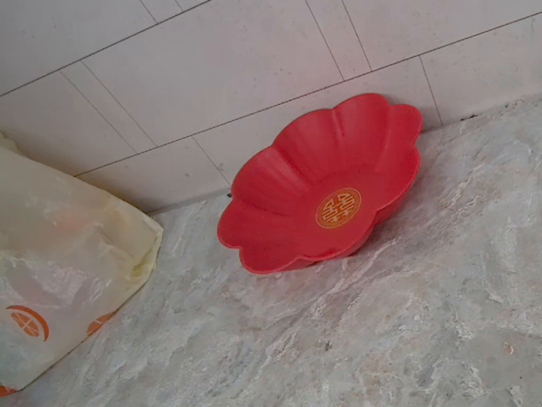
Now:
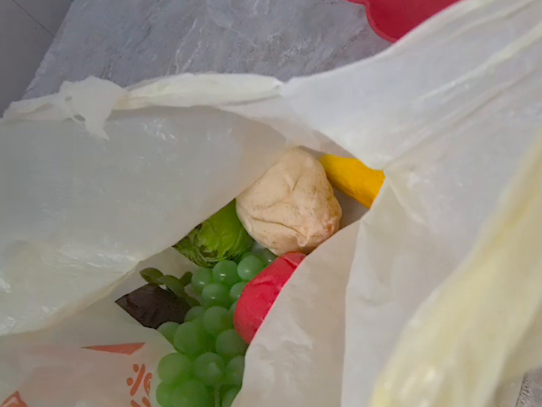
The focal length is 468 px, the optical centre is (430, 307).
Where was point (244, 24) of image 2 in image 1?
[164, 264]
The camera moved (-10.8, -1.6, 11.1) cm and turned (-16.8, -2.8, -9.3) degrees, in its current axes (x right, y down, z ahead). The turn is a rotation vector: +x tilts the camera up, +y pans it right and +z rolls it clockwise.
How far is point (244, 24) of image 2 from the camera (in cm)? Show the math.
In image 1: (164, 264)
Lens distortion: small, but non-square pixels can throw off triangulation
Estimated depth ≈ 48.9 cm
